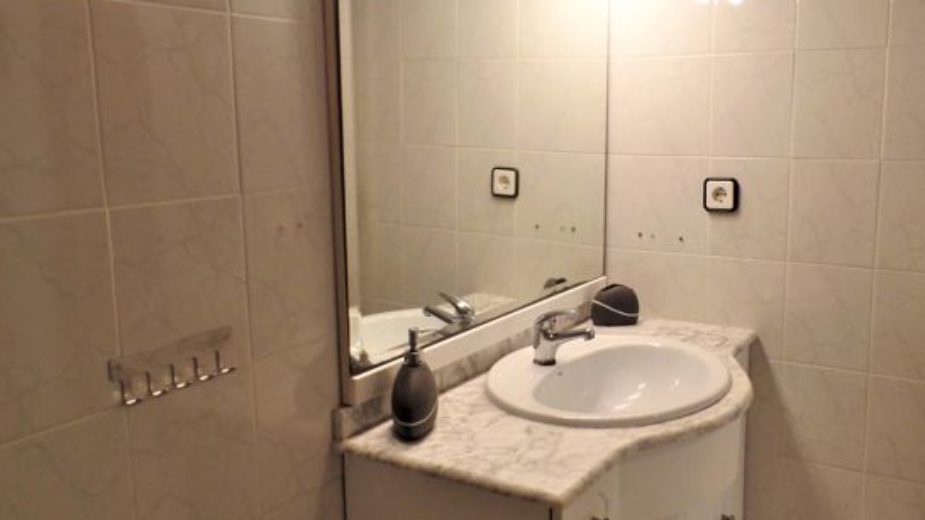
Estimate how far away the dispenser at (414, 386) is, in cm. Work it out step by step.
Edges: (414, 328), (414, 442)
True span ≈ 19.5 cm
Span in the image = 442 − 328 = 114 px
Focal length ≈ 790 px
Depth = focal length × true span / span in the image = 790 × 19.5 / 114 = 135.1 cm
